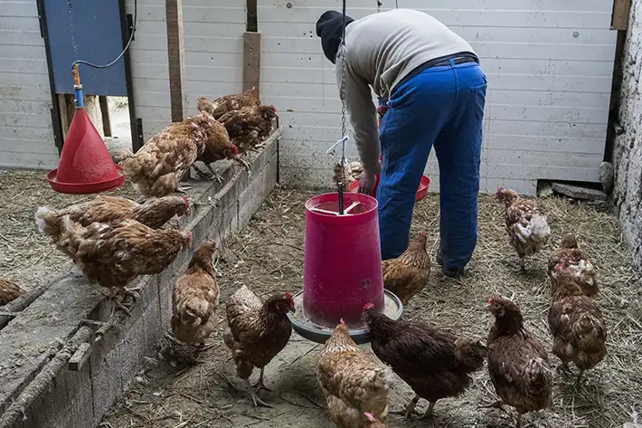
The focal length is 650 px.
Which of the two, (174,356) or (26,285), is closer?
(174,356)

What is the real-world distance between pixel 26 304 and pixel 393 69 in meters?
2.77

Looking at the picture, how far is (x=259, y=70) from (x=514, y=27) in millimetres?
2870

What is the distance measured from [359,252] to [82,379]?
5.25 feet

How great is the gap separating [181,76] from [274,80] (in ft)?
7.56

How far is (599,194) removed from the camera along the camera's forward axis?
725cm

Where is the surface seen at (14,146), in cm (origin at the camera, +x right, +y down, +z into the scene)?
(-391, -86, 829)

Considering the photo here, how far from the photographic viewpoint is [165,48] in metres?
7.59

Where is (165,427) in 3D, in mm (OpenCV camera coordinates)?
(-870, 1191, 3629)

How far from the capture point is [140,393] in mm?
3929

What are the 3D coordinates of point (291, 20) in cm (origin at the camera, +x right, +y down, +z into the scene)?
(-33, -220, 742)

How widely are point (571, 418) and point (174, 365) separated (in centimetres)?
243

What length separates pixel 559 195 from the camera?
24.5 ft

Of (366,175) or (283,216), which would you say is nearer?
(366,175)

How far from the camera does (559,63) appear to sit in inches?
280

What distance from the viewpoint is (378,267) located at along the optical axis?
3748mm

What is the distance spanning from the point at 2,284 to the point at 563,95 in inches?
232

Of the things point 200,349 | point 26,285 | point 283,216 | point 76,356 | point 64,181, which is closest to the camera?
point 76,356

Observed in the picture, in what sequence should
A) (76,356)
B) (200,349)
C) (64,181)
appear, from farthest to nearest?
(200,349), (64,181), (76,356)

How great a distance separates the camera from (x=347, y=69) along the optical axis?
456 cm

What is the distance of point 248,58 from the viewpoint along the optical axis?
7502mm

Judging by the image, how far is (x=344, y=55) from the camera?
4202 millimetres
